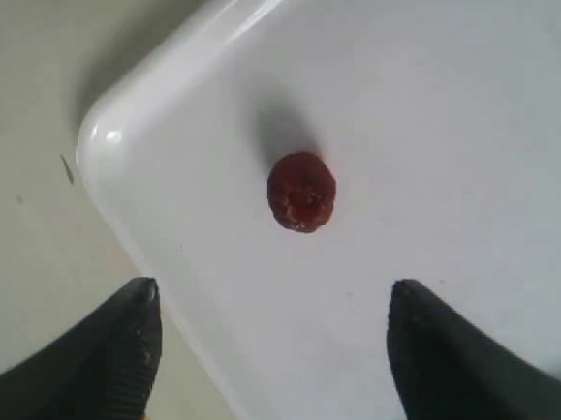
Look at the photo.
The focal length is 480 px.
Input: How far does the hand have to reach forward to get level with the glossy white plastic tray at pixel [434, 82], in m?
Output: For the fingertips to be even with the glossy white plastic tray, the arm must advance 0.060 m.
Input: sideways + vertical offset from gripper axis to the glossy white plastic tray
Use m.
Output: Getting the TCP in line with the glossy white plastic tray takes 0.055 m right and 0.047 m up.
